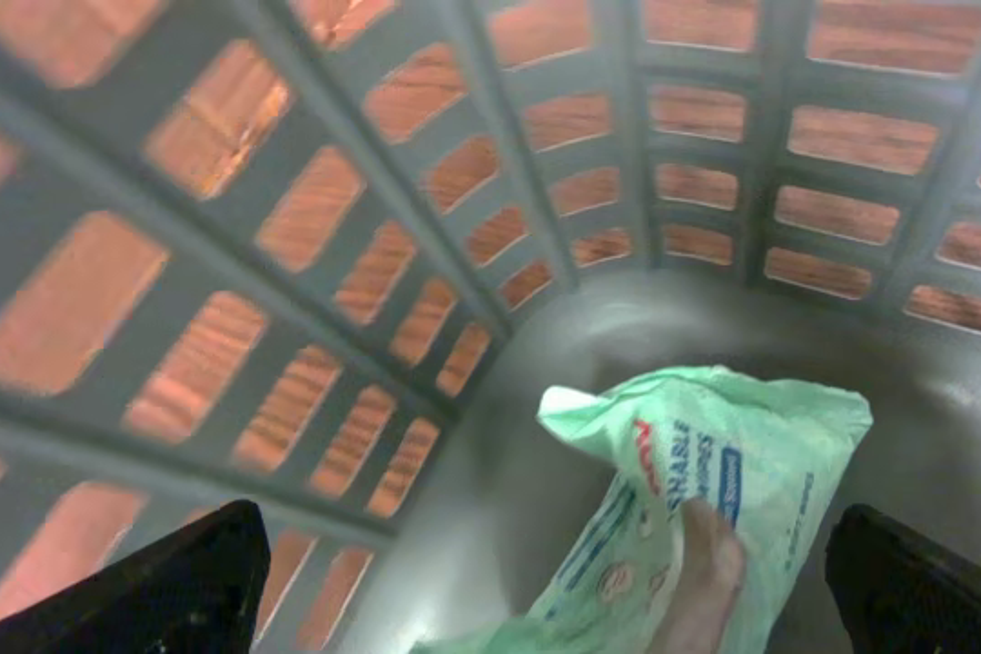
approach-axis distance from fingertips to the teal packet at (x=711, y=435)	1.3 inches
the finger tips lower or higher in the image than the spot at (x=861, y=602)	Higher
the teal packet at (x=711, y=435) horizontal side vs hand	Right
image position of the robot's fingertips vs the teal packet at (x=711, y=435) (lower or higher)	Lower
